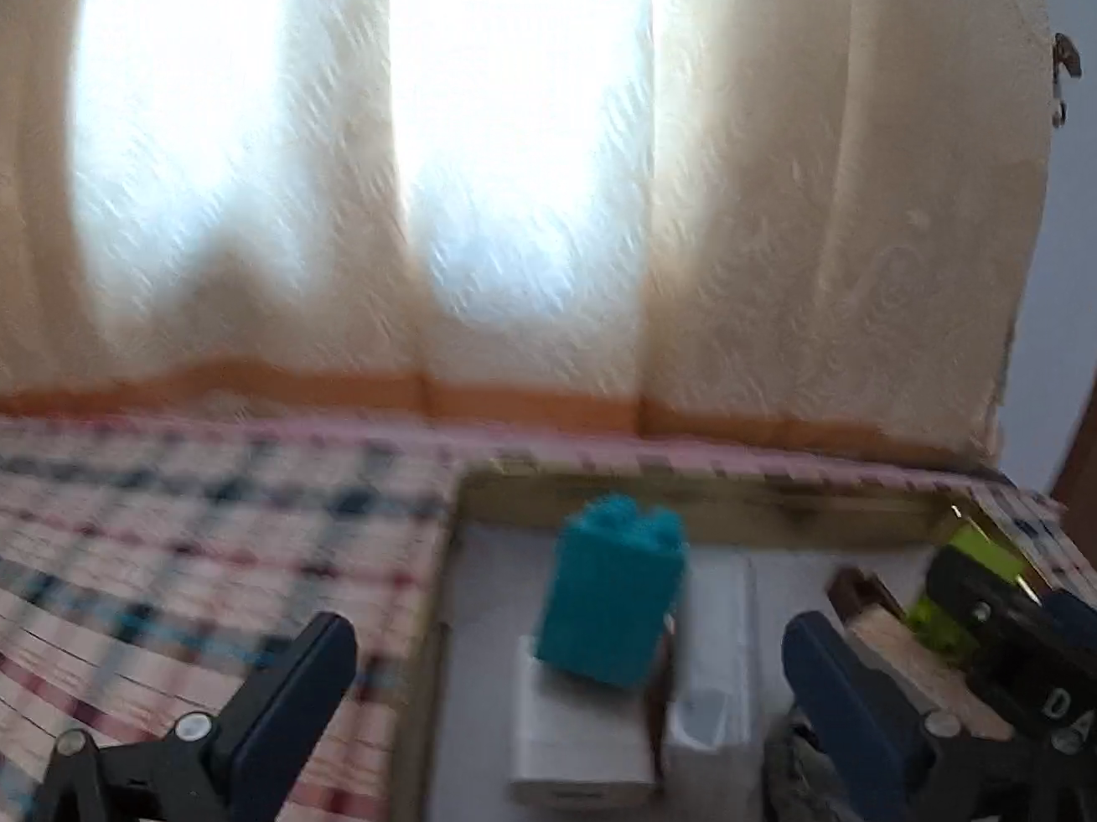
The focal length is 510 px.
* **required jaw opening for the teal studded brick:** 3 cm
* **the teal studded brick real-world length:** 5 cm
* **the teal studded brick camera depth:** 12 cm
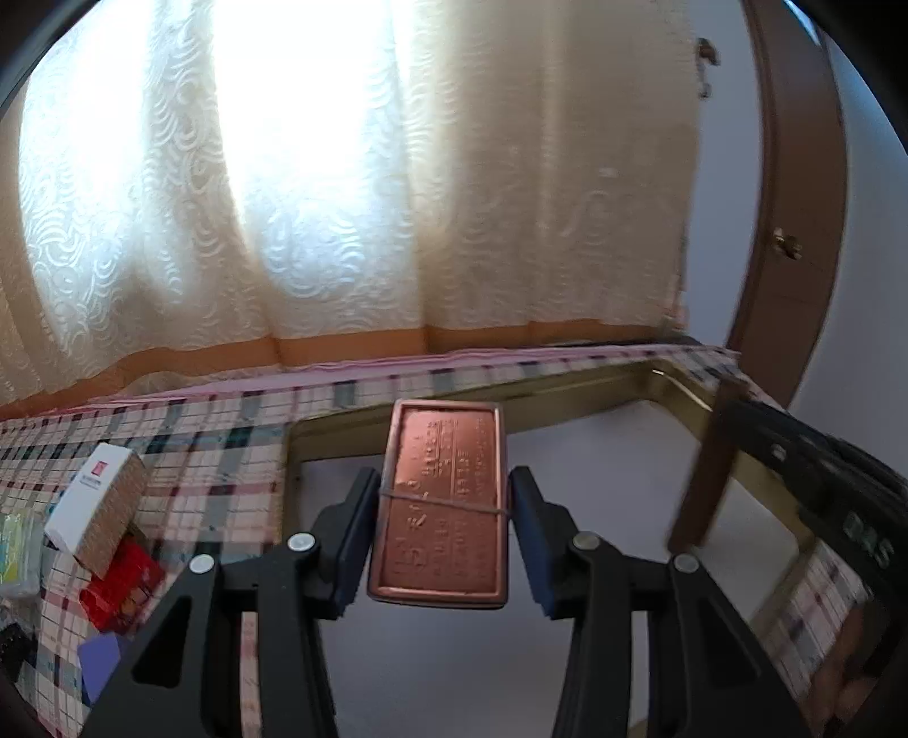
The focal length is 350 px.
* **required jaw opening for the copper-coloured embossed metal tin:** 4 cm
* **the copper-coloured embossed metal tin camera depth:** 10 cm
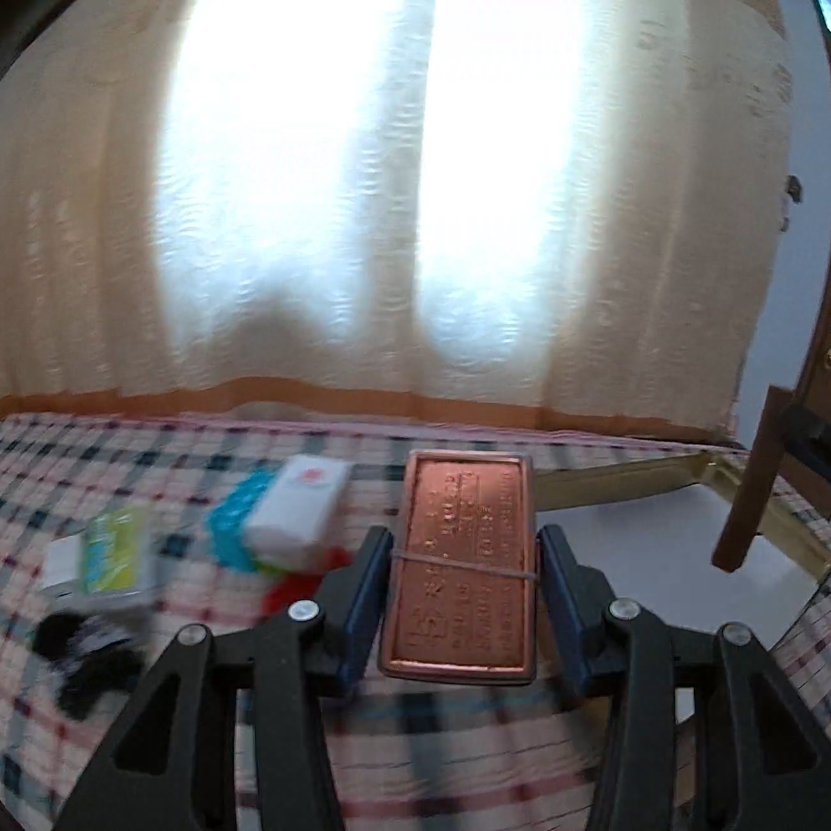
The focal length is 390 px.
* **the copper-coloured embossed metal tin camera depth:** 9 cm
